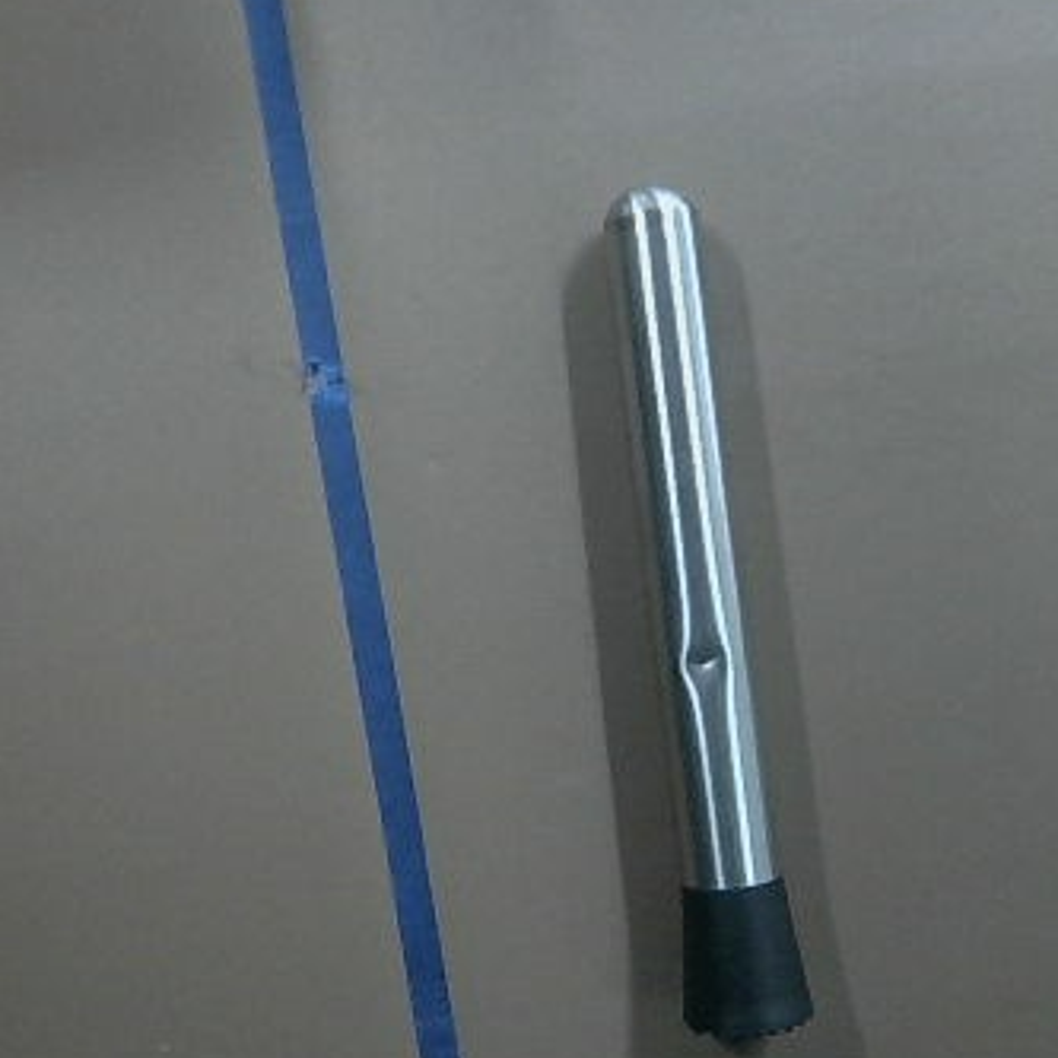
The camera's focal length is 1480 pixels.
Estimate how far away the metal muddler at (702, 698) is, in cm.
36.0
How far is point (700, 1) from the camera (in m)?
0.383
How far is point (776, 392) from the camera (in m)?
0.383
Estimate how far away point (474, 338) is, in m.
0.378
